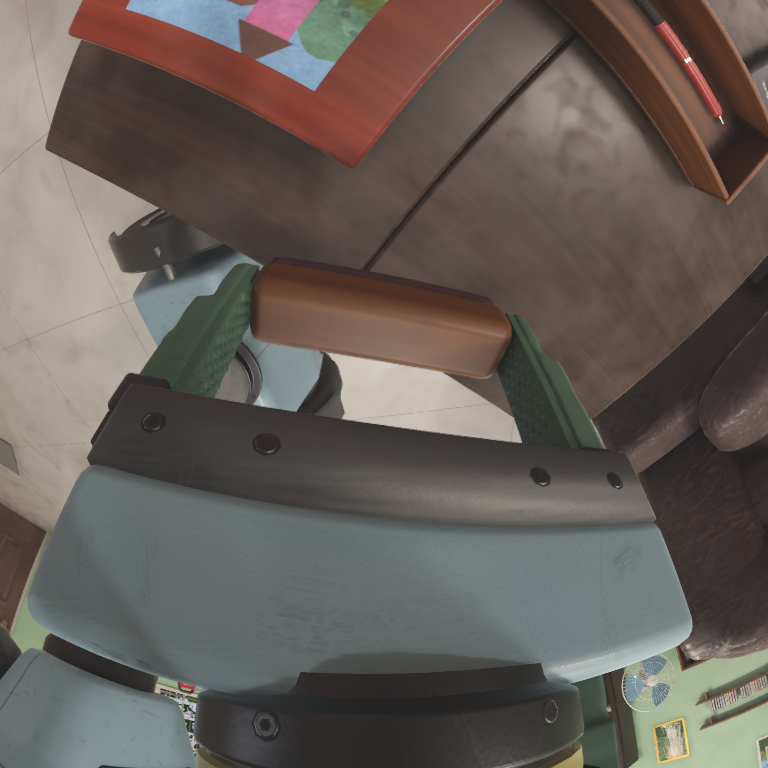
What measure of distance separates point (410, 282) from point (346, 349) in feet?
0.126

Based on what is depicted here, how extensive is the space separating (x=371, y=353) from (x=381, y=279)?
0.031 m

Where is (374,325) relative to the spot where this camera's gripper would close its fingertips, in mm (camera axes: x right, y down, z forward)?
(-3, 10, -18)

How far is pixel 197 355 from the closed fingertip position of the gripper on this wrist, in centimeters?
8.0

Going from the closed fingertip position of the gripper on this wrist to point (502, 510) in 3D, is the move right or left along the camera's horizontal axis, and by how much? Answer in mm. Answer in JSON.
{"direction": "right", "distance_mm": 21}

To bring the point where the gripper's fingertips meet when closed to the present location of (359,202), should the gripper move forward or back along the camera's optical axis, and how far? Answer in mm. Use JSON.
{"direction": "forward", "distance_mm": 73}

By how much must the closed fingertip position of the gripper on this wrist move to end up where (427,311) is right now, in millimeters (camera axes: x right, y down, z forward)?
(16, 5, -19)

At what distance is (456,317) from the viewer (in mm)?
133

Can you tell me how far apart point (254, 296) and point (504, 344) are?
9.3cm

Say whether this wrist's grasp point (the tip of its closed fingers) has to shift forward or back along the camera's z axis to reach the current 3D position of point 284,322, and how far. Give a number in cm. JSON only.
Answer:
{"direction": "back", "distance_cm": 1.9}

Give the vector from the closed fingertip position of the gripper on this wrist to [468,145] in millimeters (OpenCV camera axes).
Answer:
(53, -117, 49)

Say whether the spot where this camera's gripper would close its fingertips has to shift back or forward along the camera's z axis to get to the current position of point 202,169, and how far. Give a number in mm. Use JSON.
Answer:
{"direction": "forward", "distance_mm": 51}

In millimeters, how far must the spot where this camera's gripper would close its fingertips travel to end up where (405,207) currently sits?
112

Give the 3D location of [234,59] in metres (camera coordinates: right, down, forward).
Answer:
(-0.058, -0.125, 0.100)

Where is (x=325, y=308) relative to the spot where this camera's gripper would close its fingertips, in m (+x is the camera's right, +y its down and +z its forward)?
(-0.019, 0.005, -0.023)

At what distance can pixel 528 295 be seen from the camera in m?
0.266

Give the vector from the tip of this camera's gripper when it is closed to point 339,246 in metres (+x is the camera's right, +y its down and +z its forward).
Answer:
(-0.029, -0.062, 0.092)

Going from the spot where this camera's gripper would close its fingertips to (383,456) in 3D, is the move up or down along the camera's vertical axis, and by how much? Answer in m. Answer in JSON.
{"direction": "down", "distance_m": 0.043}

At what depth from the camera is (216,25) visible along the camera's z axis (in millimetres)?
89

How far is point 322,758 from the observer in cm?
2.4
